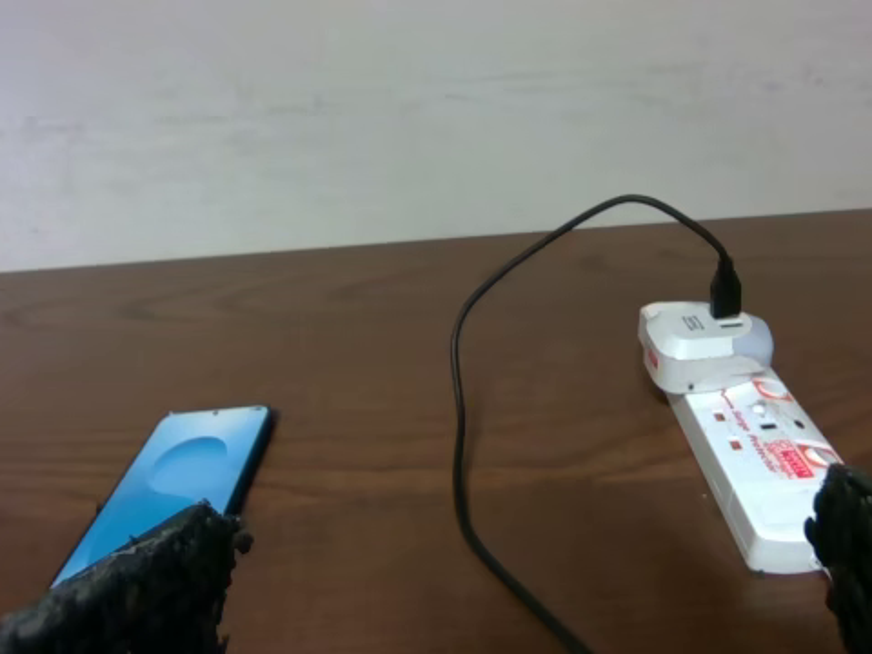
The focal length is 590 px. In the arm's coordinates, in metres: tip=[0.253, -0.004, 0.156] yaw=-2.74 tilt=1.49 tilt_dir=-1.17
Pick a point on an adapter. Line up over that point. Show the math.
Adapter: at (694, 344)
Spot straight below the gripper: below the picture
Gap right in the picture ≈ 0.103 m
Gap up in the picture ≈ 0.211 m
Picture right, in the arm's axes = (cos(yaw), sin(yaw)) = (cos(-2.74), sin(-2.74)) = (-0.920, -0.391)
Picture up, in the arm's axes = (-sin(yaw), cos(yaw)) = (0.391, -0.920)
Move = gap right · picture right + gap up · picture up = 0.103 · (-0.920, -0.391) + 0.211 · (0.391, -0.920) = (-0.012, -0.234) m
Goal = tip + move = (0.253, -0.004) + (-0.012, -0.234) = (0.241, -0.238) m
Distance to move = √((-0.012)² + (-0.234)²) = 0.234 m
Lined up before the move (within 0.02 m)? 0.234 ≥ 0.02, so no
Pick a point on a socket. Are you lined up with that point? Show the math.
Socket: at (749, 445)
Spot straight below the gripper: below the picture
Gap right in the picture ≈ 0.120 m
Gap up in the picture ≈ 0.162 m
Picture right, in the arm's axes = (cos(yaw), sin(yaw)) = (cos(-2.74), sin(-2.74)) = (-0.920, -0.391)
Picture up, in the arm's axes = (-sin(yaw), cos(yaw)) = (0.391, -0.920)
Move = gap right · picture right + gap up · picture up = 0.120 · (-0.920, -0.391) + 0.162 · (0.391, -0.920) = (-0.047, -0.196) m
Goal = tip + move = (0.253, -0.004) + (-0.047, -0.196) = (0.206, -0.200) m
Distance to move = √((-0.047)² + (-0.196)²) = 0.202 m
Lined up (within 0.02 m)? 0.202 ≥ 0.02, so no
